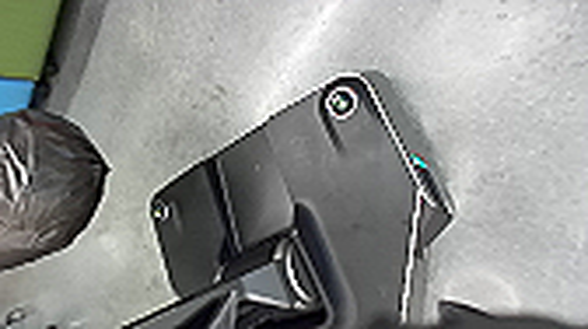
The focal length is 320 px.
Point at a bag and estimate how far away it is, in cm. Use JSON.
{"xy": [47, 187], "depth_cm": 51.3}
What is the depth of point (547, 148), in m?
0.66
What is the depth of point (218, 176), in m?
0.77
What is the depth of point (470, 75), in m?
0.71
